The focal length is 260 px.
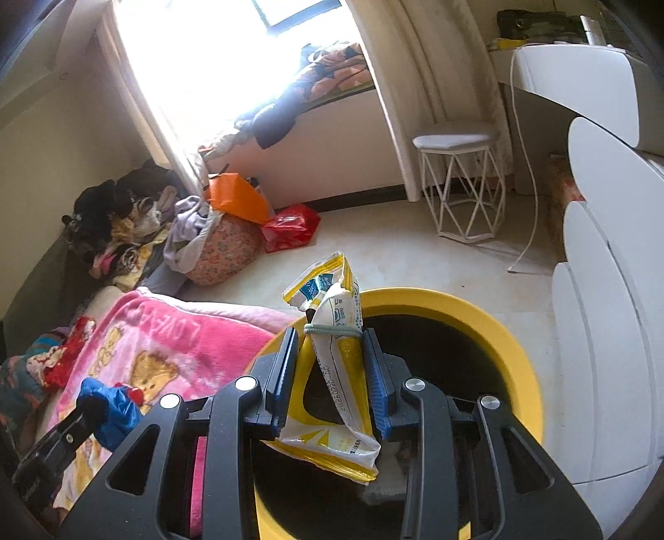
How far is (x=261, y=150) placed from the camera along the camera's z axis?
139.2 centimetres

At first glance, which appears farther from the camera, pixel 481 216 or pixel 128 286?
pixel 128 286

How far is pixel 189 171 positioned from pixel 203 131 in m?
0.431

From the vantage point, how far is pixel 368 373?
0.310ft

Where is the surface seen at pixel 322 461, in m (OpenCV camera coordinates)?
(-0.003, 0.076, 0.082)

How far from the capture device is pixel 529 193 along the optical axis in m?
0.935

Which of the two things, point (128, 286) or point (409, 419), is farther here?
point (128, 286)

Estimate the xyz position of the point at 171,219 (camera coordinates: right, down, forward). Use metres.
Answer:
(-1.140, -0.380, 1.538)

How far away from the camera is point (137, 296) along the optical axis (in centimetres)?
64.6

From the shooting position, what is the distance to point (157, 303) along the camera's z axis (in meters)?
0.492

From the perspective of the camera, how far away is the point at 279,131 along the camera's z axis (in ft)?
4.019

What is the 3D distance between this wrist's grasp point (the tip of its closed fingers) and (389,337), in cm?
14.1

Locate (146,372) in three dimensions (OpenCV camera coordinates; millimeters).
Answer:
(-331, 179, 342)

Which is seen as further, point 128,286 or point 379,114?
point 128,286

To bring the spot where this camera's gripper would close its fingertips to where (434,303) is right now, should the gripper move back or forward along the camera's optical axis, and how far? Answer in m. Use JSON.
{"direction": "forward", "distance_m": 0.087}

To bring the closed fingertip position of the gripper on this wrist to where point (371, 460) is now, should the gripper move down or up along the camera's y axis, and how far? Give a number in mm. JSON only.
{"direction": "down", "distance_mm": 38}

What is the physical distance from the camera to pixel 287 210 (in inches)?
61.21

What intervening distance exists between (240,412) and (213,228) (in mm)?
1445

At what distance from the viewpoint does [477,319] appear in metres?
0.183

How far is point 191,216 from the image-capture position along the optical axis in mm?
1331

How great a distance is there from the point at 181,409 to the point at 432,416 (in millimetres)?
76

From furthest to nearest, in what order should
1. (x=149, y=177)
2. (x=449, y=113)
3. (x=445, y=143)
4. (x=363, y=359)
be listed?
(x=149, y=177), (x=449, y=113), (x=445, y=143), (x=363, y=359)

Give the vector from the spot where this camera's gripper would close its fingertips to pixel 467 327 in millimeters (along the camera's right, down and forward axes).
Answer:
(113, 9, 58)

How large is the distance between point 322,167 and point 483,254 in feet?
3.214

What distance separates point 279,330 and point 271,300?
89.3 cm

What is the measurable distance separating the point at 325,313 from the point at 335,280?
22 mm

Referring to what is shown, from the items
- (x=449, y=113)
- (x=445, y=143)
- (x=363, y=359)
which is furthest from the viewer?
(x=449, y=113)
